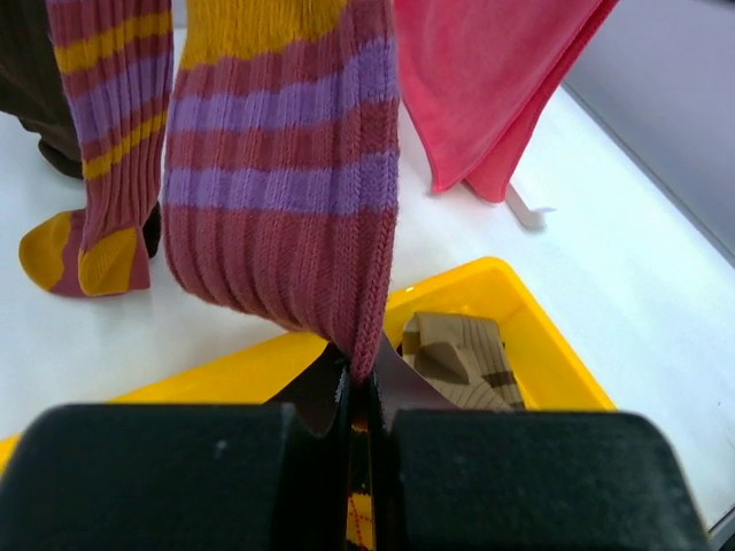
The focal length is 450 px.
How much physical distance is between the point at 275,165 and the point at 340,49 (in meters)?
0.032

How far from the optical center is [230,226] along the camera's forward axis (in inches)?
4.60

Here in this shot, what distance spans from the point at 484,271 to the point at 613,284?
0.208 metres

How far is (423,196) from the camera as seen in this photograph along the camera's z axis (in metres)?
0.483

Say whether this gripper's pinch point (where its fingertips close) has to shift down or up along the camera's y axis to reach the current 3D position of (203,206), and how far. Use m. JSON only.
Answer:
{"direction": "up", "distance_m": 0.037}

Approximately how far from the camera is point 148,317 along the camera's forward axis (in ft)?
1.106

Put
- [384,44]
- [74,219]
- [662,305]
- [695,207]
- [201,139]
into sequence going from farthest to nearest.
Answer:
[695,207]
[662,305]
[74,219]
[201,139]
[384,44]

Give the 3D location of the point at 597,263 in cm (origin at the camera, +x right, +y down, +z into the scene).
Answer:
(25.3, -1.6, 49.5)

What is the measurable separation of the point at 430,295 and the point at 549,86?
212mm

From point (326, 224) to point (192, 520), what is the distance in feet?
0.252

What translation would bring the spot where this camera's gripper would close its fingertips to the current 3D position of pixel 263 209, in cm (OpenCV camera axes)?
(-2.3, -3.5, -3.6)

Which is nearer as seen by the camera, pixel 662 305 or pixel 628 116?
pixel 662 305

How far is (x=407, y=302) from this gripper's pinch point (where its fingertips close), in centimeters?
18.6

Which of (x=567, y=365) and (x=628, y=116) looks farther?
(x=628, y=116)

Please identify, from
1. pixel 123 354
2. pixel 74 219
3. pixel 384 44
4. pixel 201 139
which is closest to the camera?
pixel 384 44

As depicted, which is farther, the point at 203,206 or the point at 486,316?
the point at 486,316

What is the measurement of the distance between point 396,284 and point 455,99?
0.239 meters

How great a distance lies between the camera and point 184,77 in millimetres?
119

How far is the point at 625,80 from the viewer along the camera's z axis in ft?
2.304

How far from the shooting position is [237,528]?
0.095 ft

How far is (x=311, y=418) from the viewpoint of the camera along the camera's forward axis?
7.3cm

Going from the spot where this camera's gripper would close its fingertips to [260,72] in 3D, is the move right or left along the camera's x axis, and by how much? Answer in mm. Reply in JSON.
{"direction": "left", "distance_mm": 23}

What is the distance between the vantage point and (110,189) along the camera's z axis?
0.770 ft

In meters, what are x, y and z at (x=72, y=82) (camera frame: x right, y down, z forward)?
(-0.121, -0.080, 0.183)

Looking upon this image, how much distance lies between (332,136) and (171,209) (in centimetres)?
5.5

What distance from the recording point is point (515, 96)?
41.6 cm

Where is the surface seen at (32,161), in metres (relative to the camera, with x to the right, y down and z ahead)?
(-0.290, -0.101, 0.385)
